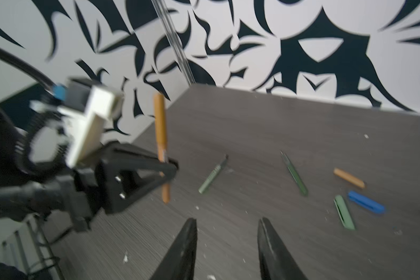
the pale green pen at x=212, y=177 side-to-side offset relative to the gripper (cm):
left: 3.8
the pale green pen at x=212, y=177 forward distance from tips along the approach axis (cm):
30.5
